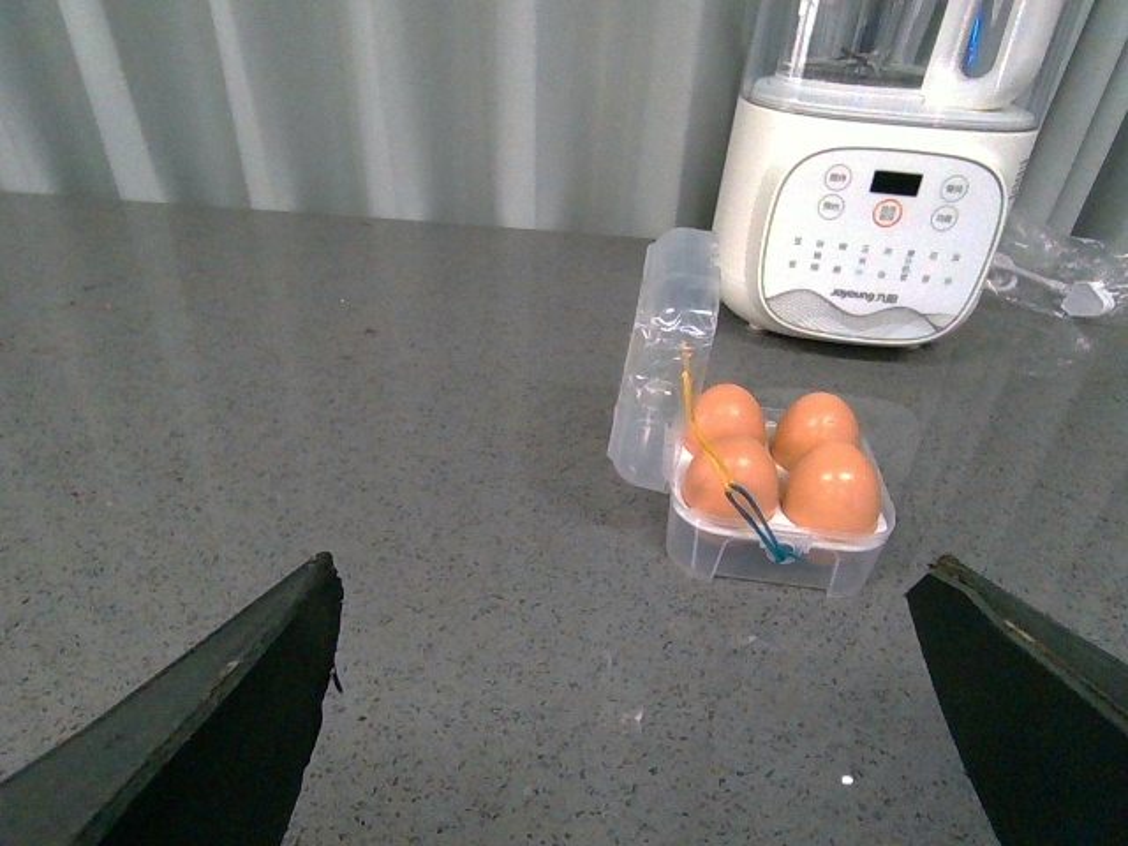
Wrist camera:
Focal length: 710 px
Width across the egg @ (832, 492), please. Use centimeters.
4.0cm.

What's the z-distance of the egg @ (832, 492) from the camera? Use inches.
12.0in.

